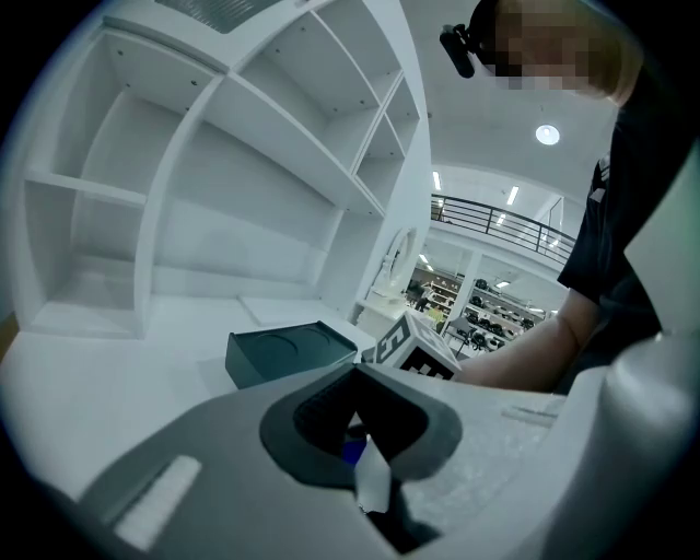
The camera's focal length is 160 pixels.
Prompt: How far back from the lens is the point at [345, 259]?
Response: In this image, the depth of the point at [345, 259] is roughly 79.2 cm.

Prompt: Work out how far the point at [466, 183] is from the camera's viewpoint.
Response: From the look of it, the point at [466, 183] is 371.4 cm from the camera.

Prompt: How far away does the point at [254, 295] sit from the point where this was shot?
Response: From where the picture was taken, the point at [254, 295] is about 58.3 cm away.

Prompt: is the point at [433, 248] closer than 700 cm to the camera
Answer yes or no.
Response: yes

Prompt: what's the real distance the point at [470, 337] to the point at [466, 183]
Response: In the real scene, the point at [470, 337] and the point at [466, 183] are separated by 420.6 cm, point to point.

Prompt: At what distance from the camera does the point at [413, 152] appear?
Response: The point at [413, 152] appears at a camera distance of 117.9 cm.

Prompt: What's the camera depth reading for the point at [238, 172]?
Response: The camera's distance to the point at [238, 172] comes out to 40.9 cm.

